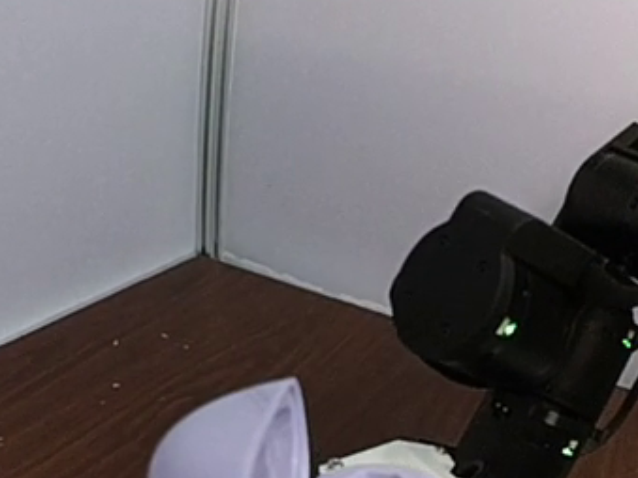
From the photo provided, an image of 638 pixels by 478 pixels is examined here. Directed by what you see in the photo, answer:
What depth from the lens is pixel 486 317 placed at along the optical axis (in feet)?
0.723

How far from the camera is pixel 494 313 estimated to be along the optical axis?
21.9 centimetres

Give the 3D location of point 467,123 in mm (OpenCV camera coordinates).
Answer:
(182, -144, 757)

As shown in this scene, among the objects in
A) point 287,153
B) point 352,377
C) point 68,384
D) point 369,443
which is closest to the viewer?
point 369,443

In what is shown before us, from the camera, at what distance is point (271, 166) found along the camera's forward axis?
0.925 metres

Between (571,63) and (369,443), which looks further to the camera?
(571,63)

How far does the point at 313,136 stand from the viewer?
87.4 centimetres

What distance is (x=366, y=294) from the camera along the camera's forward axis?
89.5 centimetres

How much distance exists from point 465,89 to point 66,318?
563mm

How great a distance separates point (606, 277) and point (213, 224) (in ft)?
2.658

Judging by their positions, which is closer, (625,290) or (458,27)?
(625,290)

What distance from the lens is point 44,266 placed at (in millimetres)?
733

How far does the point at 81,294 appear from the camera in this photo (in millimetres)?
790

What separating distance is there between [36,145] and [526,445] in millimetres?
630

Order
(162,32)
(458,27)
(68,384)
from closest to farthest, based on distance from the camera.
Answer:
(68,384) → (458,27) → (162,32)

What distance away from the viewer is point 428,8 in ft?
2.444

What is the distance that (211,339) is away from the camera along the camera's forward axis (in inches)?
28.44

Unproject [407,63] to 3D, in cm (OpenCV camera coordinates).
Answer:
(11.0, -22.4, 77.7)

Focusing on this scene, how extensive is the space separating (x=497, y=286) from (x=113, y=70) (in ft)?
2.206

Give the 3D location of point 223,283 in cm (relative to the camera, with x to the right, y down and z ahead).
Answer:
(-13.3, 6.1, 86.7)

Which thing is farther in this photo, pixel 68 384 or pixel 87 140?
pixel 87 140

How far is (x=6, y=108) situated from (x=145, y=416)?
0.368 metres

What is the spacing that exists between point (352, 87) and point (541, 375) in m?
0.637
